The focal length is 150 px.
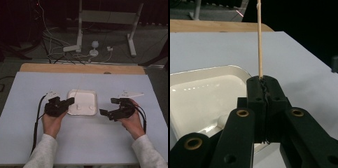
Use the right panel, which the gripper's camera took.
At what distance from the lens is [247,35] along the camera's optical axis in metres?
0.44

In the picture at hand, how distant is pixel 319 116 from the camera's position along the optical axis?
0.31 metres

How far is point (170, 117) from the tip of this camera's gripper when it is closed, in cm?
12.0

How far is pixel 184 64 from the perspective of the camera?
26.4 centimetres

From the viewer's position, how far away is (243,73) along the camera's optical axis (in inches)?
11.25

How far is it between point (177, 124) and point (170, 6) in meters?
1.93

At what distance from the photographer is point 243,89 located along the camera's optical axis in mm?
273

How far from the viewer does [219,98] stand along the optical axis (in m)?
0.24

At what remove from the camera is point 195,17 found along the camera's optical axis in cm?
162.3

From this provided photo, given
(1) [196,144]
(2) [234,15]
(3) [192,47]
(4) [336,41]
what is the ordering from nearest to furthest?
(1) [196,144] → (3) [192,47] → (4) [336,41] → (2) [234,15]

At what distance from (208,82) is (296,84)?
20.1 cm

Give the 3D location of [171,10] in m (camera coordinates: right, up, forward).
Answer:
(-0.894, 0.795, 1.596)

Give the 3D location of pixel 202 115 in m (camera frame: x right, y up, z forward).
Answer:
(-0.071, -0.043, 0.205)

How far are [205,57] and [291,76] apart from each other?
20.5cm

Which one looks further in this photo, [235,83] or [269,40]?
[269,40]

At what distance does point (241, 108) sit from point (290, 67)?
1.139 ft

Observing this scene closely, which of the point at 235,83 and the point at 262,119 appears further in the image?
the point at 235,83

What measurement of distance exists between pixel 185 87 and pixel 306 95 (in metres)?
0.25

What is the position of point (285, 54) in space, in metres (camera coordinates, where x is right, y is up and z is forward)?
(0.093, 0.085, 0.452)

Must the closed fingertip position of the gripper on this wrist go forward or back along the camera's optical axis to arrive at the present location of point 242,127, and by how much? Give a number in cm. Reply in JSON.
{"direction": "back", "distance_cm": 5.0}

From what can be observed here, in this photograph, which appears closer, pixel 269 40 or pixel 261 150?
pixel 261 150

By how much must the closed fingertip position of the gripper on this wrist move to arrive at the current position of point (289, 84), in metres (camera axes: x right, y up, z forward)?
(0.075, 0.007, 0.232)

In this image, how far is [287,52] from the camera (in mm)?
466

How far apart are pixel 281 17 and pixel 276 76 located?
77.2 centimetres

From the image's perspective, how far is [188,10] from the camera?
1741mm

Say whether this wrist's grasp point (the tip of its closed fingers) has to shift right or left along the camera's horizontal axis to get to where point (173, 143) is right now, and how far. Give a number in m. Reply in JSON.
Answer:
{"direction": "left", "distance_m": 0.096}

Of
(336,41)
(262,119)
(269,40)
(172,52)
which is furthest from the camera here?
(336,41)
